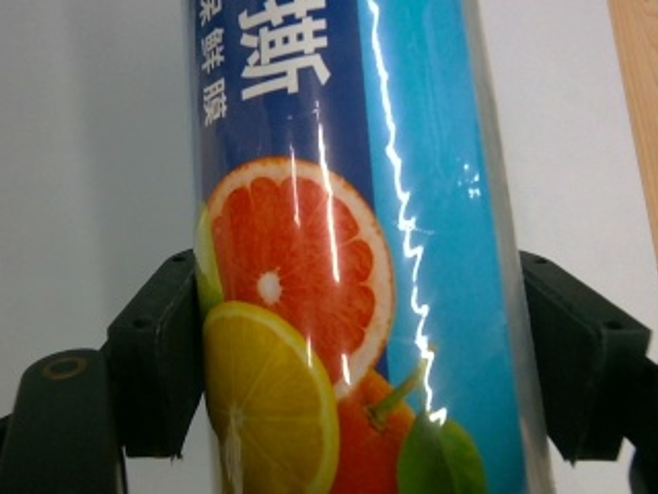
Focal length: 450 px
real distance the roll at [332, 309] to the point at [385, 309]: 0.3 inches
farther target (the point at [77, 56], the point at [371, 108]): the point at [77, 56]
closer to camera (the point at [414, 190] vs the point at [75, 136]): the point at [414, 190]
